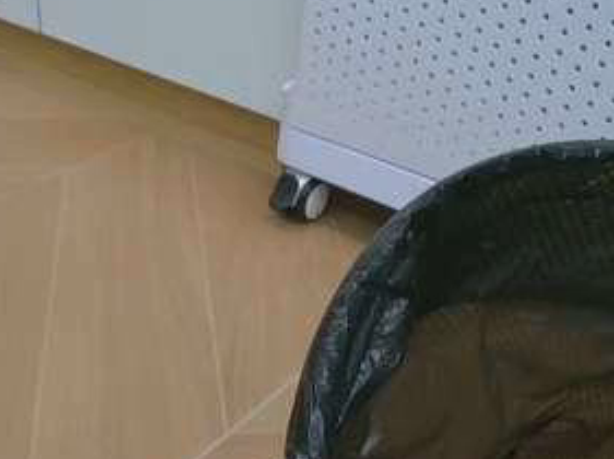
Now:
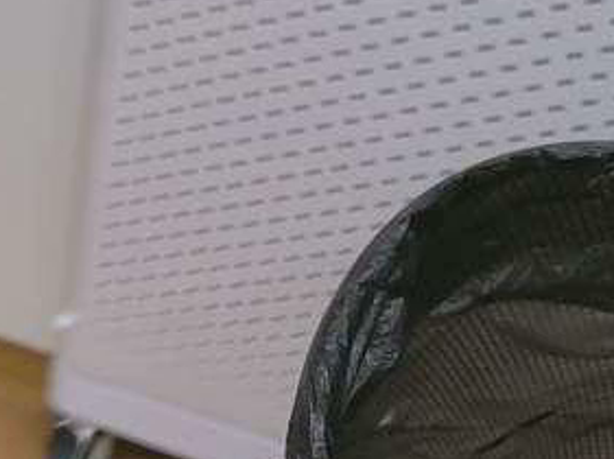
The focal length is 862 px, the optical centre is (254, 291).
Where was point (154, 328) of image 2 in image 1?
[350, 85]
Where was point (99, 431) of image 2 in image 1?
[316, 180]
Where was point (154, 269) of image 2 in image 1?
[349, 32]
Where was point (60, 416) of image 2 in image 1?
[285, 166]
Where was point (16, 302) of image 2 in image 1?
[256, 77]
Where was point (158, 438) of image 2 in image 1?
[355, 183]
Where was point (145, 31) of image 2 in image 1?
out of view
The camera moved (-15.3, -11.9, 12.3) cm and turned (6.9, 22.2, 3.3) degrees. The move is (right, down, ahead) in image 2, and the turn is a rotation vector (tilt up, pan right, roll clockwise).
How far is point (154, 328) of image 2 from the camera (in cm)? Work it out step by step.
Same point in image 1: (350, 85)
Lens distortion: small
Corrected for the turn = (350, 85) rotated by (-6.9, -22.2, -3.3) degrees = (1, 193)
Parallax in x = 1 - 154 = -153 px
Pixels from centre = 1 - 254 = -253 px
Depth = (focal length * move right - pixels from centre * move ahead) / parallax = (862 * (-15.3) - (-253) * 12.3) / (-153) = (-13188.6 - (-3111.9)) / (-153) = -10076.7 / (-153) = 65.9 cm
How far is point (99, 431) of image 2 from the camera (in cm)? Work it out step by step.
Same point in image 1: (316, 180)
Lens distortion: small
Corrected for the turn = (316, 180) rotated by (-6.9, -22.2, -3.3) degrees = (-31, 289)
Parallax in y = 289 - 431 = -142 px
Pixels from centre = 289 - 291 = -2 px
Depth = (focal length * move down - pixels from centre * move ahead) / parallax = (862 * (-11.9) - (-2) * 12.3) / (-142) = (-10257.8 - (-24.6)) / (-142) = -10233.2 / (-142) = 72.1 cm
